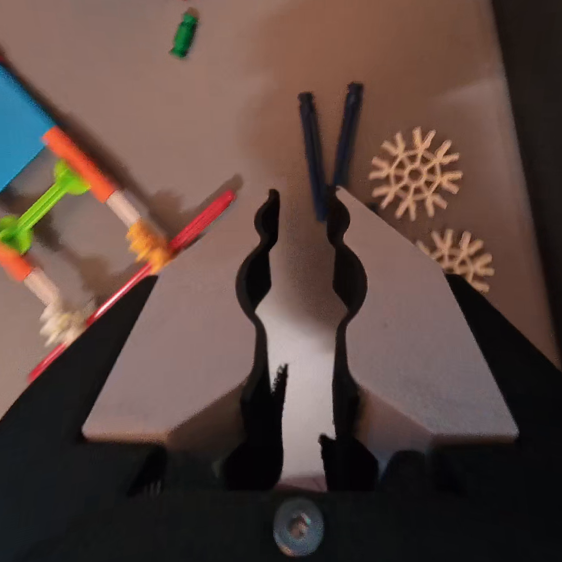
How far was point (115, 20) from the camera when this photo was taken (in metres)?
0.170

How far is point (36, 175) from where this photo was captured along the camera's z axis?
199mm

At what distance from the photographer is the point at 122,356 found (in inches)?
3.12

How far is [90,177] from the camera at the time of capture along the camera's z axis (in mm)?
181

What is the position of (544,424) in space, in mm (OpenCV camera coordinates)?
(41, 21, 65)

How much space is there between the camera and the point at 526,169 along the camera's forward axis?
0.165 metres

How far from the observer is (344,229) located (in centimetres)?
11.3

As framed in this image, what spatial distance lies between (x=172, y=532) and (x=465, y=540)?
3.4cm

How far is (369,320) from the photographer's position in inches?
3.26

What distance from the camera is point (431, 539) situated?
0.167ft

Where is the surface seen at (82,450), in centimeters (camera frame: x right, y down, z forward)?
(-2.9, 2.4, 6.6)

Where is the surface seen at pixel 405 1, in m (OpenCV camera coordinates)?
(0.050, -0.112, 0.152)

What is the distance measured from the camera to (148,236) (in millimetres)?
180
